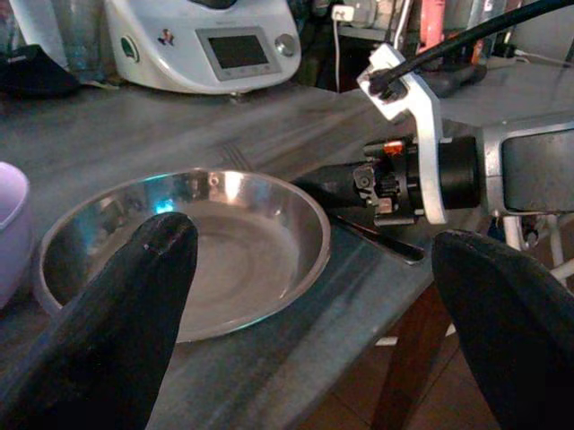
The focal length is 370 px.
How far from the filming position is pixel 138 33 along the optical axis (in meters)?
0.467

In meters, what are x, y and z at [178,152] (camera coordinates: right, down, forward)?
(-0.117, -0.063, 0.379)

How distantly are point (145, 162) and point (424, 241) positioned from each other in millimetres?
266

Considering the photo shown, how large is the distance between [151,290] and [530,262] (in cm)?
7.6

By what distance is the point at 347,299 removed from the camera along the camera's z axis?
0.206 m

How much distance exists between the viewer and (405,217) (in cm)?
22.5

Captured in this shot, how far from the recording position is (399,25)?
2.298 ft

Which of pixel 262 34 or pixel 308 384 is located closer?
pixel 308 384

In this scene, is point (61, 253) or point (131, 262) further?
point (61, 253)

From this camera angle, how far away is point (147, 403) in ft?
0.239

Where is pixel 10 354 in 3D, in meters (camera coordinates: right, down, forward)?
(-0.127, 0.064, 0.165)

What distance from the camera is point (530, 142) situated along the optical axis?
0.600 feet

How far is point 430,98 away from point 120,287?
0.632 ft

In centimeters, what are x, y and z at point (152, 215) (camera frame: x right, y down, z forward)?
(-9.6, 0.1, 25.0)

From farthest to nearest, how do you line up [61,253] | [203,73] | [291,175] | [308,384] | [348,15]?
[348,15] → [203,73] → [291,175] → [61,253] → [308,384]

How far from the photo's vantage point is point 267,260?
231mm

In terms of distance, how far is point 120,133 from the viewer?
1.379 feet

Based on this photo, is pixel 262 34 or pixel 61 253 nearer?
pixel 61 253

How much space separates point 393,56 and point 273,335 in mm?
169

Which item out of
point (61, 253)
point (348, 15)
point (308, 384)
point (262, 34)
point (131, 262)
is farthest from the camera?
point (348, 15)

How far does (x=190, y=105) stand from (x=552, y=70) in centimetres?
85.5

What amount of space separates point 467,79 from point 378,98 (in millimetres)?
536

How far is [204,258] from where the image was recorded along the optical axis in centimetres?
23.2
